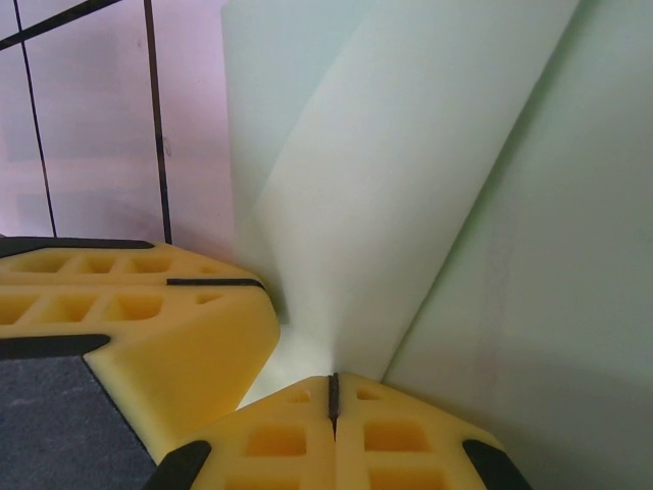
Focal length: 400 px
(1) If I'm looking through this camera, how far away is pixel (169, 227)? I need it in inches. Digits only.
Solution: 5.0
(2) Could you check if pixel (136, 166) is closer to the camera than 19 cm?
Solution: yes
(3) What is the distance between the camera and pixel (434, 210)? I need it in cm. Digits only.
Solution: 7.2
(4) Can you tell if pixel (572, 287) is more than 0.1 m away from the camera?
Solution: no
